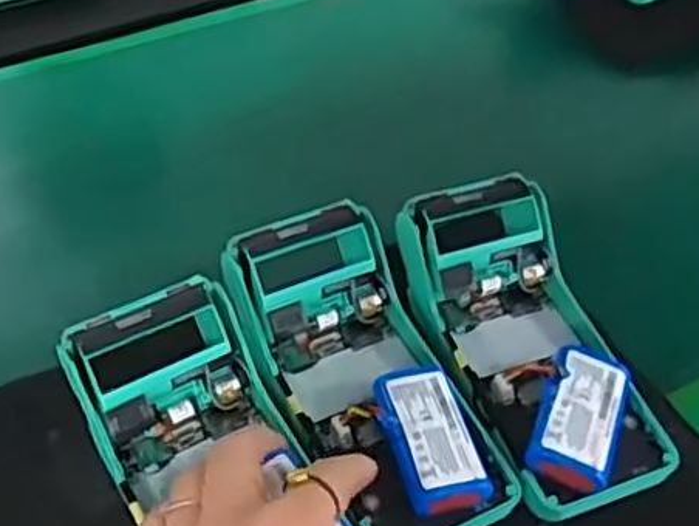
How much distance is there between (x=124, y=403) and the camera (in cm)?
37.9

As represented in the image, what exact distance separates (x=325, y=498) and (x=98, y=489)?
13.9 cm

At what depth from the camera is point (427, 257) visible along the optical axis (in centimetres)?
44.3

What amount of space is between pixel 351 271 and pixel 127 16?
416 mm

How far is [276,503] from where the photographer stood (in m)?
0.31

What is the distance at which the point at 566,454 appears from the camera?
380 millimetres

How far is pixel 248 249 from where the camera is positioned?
0.42 meters

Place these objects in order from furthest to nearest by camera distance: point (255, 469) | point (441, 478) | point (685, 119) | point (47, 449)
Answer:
point (685, 119)
point (47, 449)
point (441, 478)
point (255, 469)

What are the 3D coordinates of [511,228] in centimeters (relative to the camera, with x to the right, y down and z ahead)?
(9.0, -1.9, 48.9)

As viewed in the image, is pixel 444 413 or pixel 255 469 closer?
pixel 255 469

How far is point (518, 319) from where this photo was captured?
1.523 feet

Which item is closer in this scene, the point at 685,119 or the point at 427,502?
the point at 427,502

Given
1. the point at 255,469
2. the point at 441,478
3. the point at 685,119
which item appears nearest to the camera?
the point at 255,469

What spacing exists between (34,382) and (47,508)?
0.228ft

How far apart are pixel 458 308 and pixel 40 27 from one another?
0.45 metres

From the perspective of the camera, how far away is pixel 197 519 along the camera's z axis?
0.32 meters

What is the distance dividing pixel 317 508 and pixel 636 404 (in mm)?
184

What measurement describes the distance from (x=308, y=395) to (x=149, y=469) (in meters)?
0.08

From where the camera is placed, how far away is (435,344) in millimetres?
442

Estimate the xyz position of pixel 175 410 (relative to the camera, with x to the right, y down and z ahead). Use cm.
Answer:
(-7.8, 6.6, 39.5)

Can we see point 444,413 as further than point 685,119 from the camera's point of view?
No

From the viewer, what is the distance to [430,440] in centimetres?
38.2

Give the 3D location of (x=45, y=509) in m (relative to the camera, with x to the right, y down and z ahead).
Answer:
(-0.136, 0.110, 0.397)
